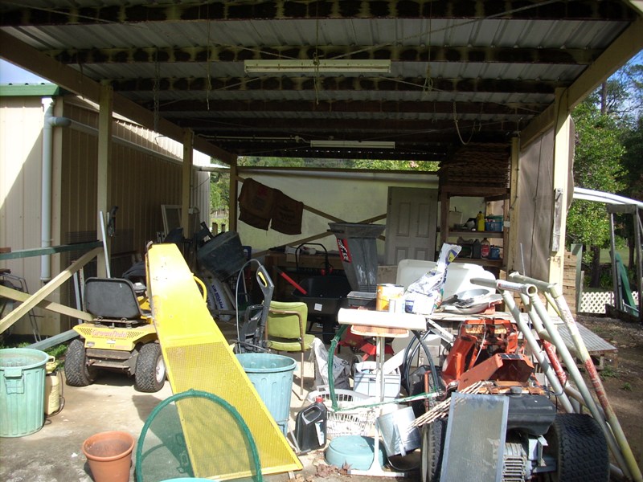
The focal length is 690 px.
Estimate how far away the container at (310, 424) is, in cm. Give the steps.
Edges: (312, 403), (311, 451)
Physical size ≈ 32.1 cm
Size in the image = sqrt((312 - 311)^2 + (451 - 403)^2) = 48 px
Distance from the camera = focal length * physical size / size in the image = 690 * 32.1 / 48 = 461.4 cm
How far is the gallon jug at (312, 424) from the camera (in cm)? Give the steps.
Edges: (311, 403), (310, 451)
Physical size ≈ 32.1 cm
Size in the image = sqrt((311 - 310)^2 + (451 - 403)^2) = 48 px
Distance from the camera = focal length * physical size / size in the image = 690 * 32.1 / 48 = 461.4 cm
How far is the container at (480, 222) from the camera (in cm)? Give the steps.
Edges: (480, 211), (480, 231)
Physical size ≈ 27.3 cm
Size in the image = 231 - 211 = 20 px
Distance from the camera = focal length * physical size / size in the image = 690 * 27.3 / 20 = 941.9 cm
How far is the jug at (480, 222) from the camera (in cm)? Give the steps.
Edges: (480, 211), (480, 231)
Physical size ≈ 27.4 cm
Size in the image = 231 - 211 = 20 px
Distance from the camera = focal length * physical size / size in the image = 690 * 27.4 / 20 = 945.3 cm
